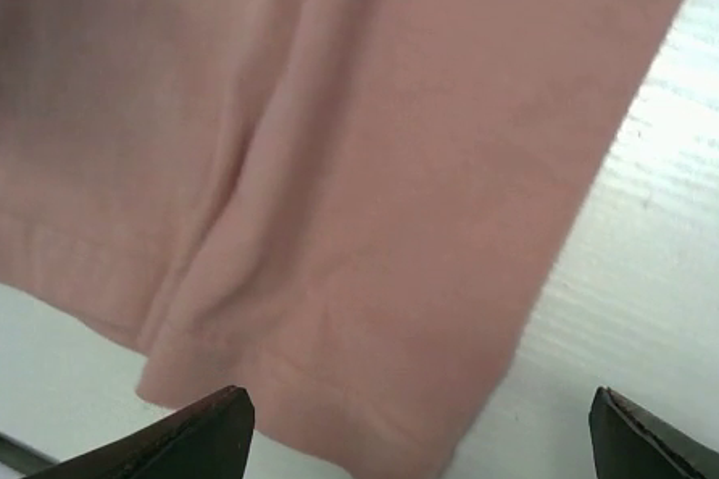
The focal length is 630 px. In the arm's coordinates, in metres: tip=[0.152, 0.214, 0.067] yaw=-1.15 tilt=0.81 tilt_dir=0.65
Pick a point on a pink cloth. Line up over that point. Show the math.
Pink cloth: pixel (294, 165)
Going straight down, the gripper lands at: (466, 370)
Error right in the picture ≈ -0.056 m
Error up in the picture ≈ 0.063 m
Picture right, in the arm's axes = (cos(yaw), sin(yaw)) = (cos(-1.15), sin(-1.15)) = (0.408, -0.913)
Picture up, in the arm's axes = (-sin(yaw), cos(yaw)) = (0.913, 0.408)
Move = error right × picture right + error up × picture up = -0.056 × (0.408, -0.913) + 0.063 × (0.913, 0.408) = (0.035, 0.077) m
New position = tip + move = (0.152, 0.214) + (0.035, 0.077) = (0.187, 0.291) m
Length of the move = √(0.035² + 0.077²) = 0.085 m
Lined up to begin with (within 0.02 m)? 0.085 ≥ 0.02, so no
